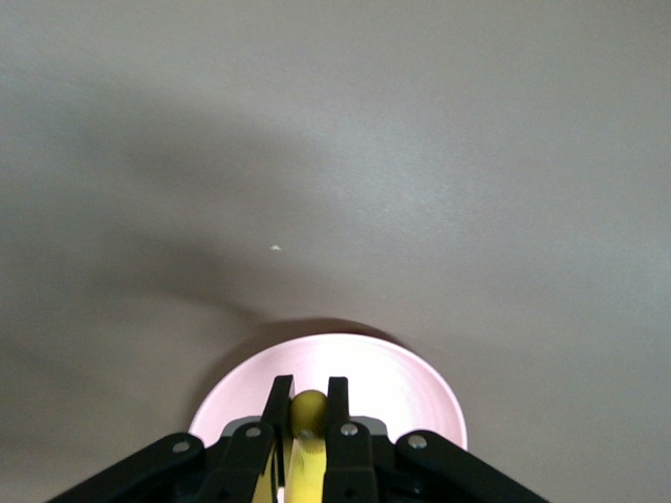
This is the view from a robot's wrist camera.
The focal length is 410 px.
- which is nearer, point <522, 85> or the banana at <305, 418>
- the banana at <305, 418>
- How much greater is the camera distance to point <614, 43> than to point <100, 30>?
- 39 mm
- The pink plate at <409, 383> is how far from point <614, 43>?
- 269 mm
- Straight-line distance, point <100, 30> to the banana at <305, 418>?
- 241 mm
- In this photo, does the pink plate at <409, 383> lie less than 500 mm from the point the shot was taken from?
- yes
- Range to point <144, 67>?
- 237 mm
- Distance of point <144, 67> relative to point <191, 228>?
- 99 mm
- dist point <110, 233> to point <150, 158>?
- 54 mm
